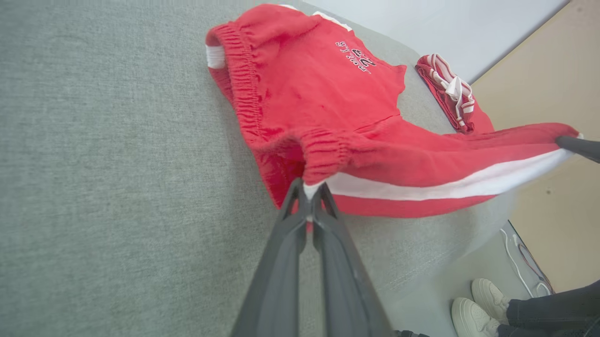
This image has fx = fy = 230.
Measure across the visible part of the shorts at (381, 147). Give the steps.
True span ~ 25.4 cm
Opposite edges: (209, 69), (491, 198)
Apparent span = sqrt((491 - 209)**2 + (198 - 69)**2) = 310 px
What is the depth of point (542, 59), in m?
0.971
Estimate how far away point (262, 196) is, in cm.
16.8
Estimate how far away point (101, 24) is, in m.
0.161
